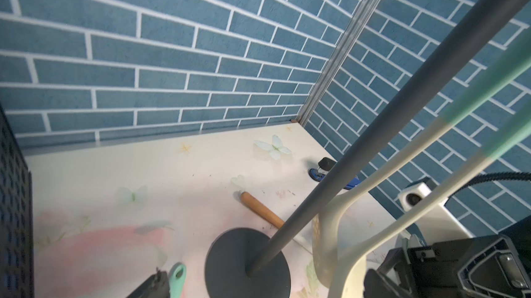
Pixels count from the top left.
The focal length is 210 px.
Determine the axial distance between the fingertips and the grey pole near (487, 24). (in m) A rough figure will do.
0.06 m.
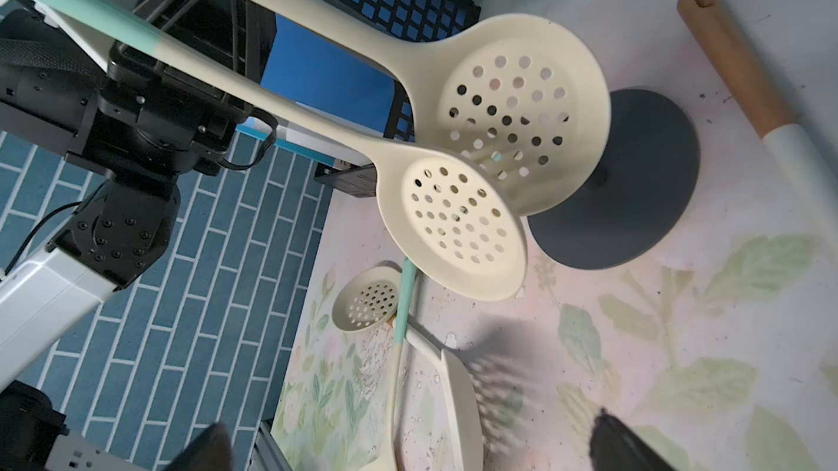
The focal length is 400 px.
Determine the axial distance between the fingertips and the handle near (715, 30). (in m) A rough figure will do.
0.22 m.
